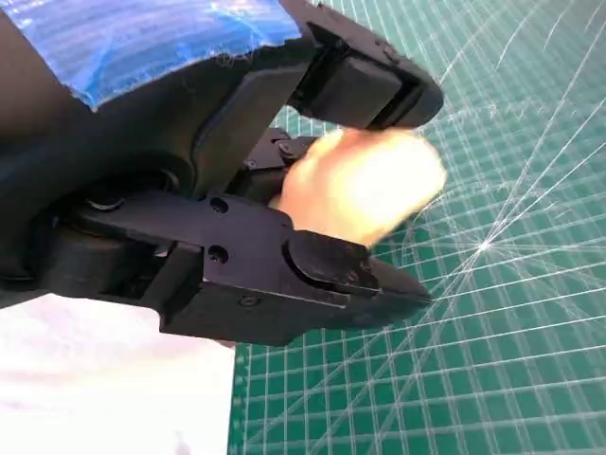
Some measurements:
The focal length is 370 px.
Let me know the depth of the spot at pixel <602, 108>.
around 16.4cm
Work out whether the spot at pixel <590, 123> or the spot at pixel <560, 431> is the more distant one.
the spot at pixel <590, 123>
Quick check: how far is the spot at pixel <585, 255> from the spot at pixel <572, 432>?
around 6.1cm
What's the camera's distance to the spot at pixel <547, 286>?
around 13.5cm
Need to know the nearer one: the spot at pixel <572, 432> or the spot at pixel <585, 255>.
the spot at pixel <572, 432>
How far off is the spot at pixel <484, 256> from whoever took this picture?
around 15.2cm
